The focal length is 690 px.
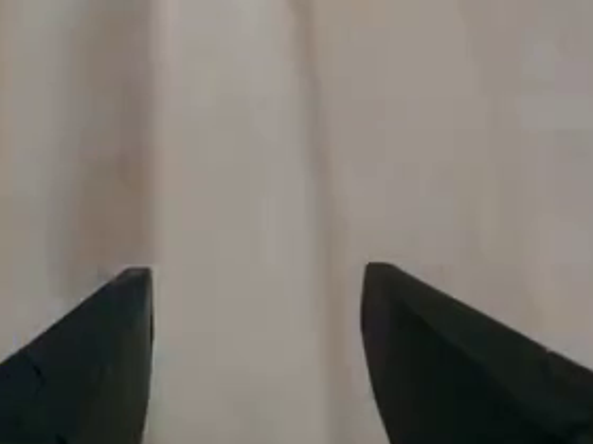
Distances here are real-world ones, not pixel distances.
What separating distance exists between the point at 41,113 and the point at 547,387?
0.140 metres

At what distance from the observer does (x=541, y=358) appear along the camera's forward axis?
80mm

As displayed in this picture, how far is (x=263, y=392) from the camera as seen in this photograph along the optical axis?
0.517 ft

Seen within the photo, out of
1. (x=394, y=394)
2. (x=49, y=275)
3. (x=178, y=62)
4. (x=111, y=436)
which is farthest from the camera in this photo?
(x=178, y=62)

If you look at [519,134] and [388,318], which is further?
[519,134]

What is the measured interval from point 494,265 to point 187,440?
0.085 m

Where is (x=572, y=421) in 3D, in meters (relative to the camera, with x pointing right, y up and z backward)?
(0.024, -0.017, -0.067)

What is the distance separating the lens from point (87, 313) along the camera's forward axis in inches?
3.32

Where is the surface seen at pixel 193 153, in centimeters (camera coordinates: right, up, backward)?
(-2.7, 1.8, -17.5)

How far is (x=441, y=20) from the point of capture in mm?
205

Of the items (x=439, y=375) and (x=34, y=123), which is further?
(x=34, y=123)

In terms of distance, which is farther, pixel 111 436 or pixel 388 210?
pixel 388 210

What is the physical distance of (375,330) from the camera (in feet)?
0.337

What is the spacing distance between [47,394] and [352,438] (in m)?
0.105

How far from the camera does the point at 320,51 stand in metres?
0.194

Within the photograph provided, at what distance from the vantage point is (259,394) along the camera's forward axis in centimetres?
15.7

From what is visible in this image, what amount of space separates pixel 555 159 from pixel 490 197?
2.3cm

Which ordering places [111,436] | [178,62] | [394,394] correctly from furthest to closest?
[178,62] > [394,394] > [111,436]

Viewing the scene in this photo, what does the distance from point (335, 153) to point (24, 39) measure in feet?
0.294

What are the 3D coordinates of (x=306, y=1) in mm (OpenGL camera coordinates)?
(2, 64, -199)

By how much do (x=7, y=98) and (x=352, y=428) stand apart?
0.117 metres

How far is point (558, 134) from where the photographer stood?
19.8 centimetres

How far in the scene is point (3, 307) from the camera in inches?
5.98
